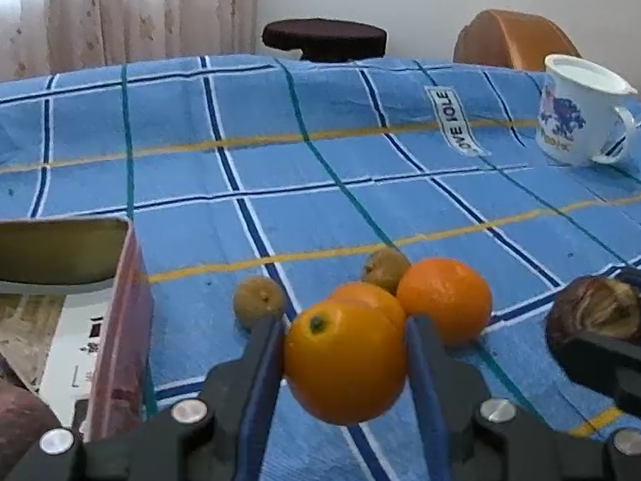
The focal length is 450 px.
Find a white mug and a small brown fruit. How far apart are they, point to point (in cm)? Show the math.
White mug: pixel (583, 96), depth ≈ 37.8 cm
Small brown fruit: pixel (261, 299), depth ≈ 20.0 cm
Offset across the image ≈ 30.8 cm
Depth offset = 37.8 - 20.0 = 17.8 cm
Distance = √(offset across the image² + depth offset²) = √(30.8² + 17.8²) = 35.6 cm
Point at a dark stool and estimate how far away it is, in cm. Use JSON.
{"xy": [326, 40], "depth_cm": 191.4}
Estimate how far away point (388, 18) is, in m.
2.329
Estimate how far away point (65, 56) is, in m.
1.118
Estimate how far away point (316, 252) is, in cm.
26.2
